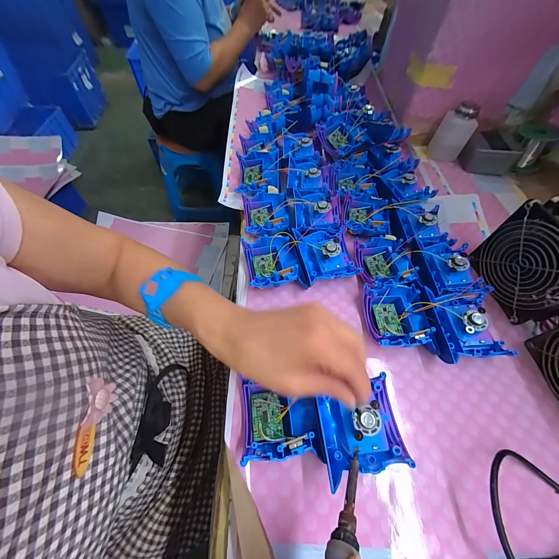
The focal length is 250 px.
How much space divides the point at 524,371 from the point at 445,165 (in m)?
0.43

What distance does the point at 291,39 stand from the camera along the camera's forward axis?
63.2 centimetres

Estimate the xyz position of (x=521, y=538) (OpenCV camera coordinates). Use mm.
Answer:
(217, 233, 222)

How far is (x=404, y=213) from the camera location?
0.41 m

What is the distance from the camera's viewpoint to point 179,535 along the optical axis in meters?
0.36

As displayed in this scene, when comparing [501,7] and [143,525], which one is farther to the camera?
[501,7]

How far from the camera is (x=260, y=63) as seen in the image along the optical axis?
0.79 metres

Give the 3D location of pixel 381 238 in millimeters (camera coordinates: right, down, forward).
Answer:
(155, -61, 373)

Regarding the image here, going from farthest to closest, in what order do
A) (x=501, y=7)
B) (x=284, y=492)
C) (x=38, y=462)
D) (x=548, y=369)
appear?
(x=501, y=7) > (x=548, y=369) > (x=284, y=492) > (x=38, y=462)

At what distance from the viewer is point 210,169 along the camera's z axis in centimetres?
113.1

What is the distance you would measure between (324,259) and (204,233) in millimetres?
769

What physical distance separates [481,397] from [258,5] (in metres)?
1.06

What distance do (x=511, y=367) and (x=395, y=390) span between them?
155mm

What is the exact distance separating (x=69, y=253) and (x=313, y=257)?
0.947 ft

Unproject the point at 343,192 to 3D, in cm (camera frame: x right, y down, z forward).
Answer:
(11.3, -15.4, 43.6)

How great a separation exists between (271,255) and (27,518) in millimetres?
312

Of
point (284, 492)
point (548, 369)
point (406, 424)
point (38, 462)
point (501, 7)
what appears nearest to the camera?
point (38, 462)

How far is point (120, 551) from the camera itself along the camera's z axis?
322mm

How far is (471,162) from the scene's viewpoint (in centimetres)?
51.4

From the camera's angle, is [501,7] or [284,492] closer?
[284,492]

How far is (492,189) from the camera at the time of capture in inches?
19.79

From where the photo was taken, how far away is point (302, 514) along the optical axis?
230 millimetres

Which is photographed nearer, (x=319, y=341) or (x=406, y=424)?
(x=319, y=341)
